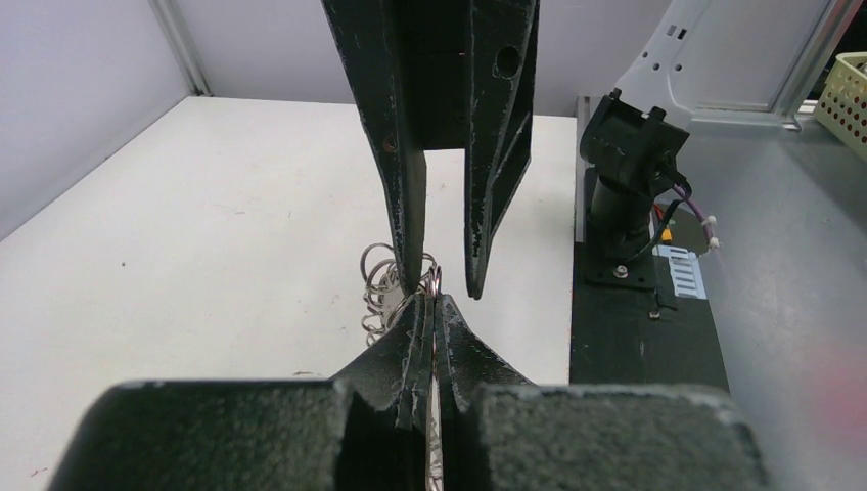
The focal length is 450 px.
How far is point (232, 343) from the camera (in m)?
0.426
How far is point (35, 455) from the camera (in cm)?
35.8
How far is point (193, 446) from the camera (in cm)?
3.1
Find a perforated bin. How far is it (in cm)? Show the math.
Pixel: (840, 112)
Endpoints: (840, 53), (840, 139)
Span in pixels = 139 - 53 = 86 px
Real span ~ 11.0 cm
Depth = focal length * real span / span in pixels = 450 * 11.0 / 86 = 57.6 cm
